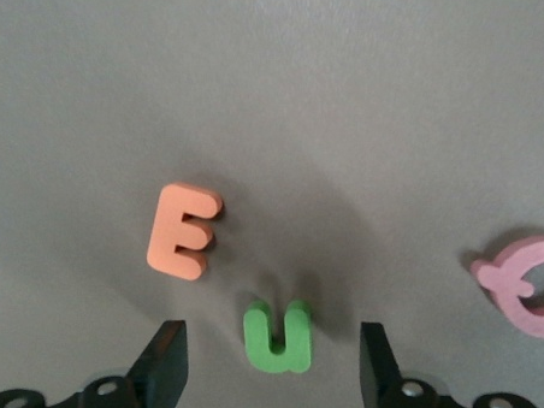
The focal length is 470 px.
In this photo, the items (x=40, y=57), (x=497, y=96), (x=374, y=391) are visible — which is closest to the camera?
(x=374, y=391)

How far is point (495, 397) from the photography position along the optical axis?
0.106 metres

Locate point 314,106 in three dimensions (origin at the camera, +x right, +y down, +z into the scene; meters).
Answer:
(0.015, -0.033, 0.156)

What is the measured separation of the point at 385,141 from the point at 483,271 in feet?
0.175

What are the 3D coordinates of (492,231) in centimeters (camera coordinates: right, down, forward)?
(7.5, 0.9, 15.4)

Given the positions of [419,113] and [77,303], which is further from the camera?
[77,303]

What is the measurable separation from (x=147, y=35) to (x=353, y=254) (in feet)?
0.342

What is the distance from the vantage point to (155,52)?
0.162m

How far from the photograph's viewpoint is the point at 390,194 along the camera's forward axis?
6.21 inches

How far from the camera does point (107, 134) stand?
0.170 metres

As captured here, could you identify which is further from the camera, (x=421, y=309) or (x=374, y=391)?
(x=421, y=309)

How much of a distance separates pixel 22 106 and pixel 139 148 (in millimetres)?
46

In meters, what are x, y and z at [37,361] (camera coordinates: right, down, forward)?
(-0.093, 0.063, 0.194)

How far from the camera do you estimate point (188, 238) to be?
16.4cm

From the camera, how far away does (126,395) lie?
11.5 cm

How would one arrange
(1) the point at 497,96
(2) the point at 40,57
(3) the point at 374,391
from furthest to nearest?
(2) the point at 40,57, (1) the point at 497,96, (3) the point at 374,391

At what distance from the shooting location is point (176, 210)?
0.163m

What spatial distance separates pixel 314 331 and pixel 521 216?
83 millimetres

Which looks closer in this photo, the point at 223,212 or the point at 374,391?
the point at 374,391

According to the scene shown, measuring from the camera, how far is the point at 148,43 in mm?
161

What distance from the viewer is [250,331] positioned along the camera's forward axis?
0.166m

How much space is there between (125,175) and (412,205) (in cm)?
10.2
